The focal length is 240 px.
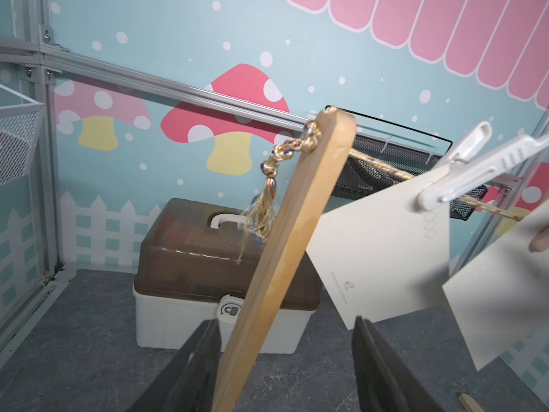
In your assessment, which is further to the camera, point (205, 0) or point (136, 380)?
point (205, 0)

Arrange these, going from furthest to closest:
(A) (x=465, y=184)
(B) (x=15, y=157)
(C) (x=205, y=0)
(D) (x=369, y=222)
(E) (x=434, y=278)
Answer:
(C) (x=205, y=0) → (B) (x=15, y=157) → (E) (x=434, y=278) → (D) (x=369, y=222) → (A) (x=465, y=184)

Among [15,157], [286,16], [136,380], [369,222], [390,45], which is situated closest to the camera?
[369,222]

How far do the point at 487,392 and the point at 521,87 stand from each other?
0.73 m

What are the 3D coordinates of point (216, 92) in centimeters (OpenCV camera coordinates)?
(-12.0, -22.6, 51.2)

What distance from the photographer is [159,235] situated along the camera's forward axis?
39.7cm

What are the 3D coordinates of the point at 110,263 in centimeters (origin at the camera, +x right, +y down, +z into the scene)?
(-40.3, 13.1, 62.6)

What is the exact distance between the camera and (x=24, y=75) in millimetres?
422

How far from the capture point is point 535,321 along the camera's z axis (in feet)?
0.67

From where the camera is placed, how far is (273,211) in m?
0.14

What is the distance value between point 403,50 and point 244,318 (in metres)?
0.64

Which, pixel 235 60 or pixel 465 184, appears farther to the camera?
pixel 235 60

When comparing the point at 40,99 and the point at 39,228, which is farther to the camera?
the point at 39,228

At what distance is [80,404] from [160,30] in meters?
0.59

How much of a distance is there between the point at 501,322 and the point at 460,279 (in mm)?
73

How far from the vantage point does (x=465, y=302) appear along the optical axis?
18.1 centimetres

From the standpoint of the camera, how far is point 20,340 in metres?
0.44

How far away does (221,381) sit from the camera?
0.17 metres

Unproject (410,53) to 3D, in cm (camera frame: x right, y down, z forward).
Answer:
(32.1, -33.5, 54.7)

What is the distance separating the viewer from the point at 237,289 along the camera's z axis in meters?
0.41

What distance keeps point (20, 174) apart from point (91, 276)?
37.2 cm

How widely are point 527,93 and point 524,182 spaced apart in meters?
0.24

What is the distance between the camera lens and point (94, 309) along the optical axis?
0.50 meters
